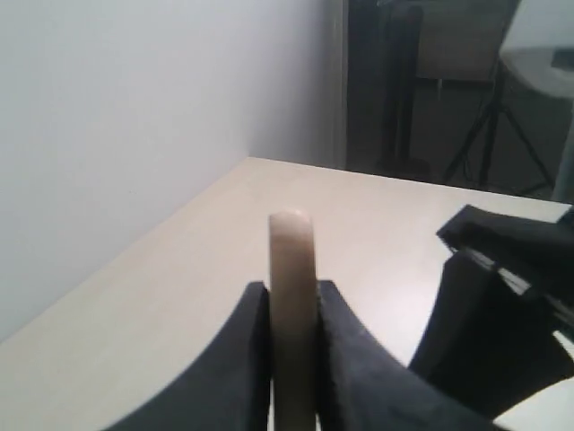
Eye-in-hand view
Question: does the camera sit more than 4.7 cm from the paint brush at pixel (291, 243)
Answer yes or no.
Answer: yes

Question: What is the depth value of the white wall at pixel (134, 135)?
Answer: 63.0 cm

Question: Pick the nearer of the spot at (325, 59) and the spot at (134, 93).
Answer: the spot at (134, 93)

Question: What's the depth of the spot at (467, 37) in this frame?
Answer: 162.8 cm

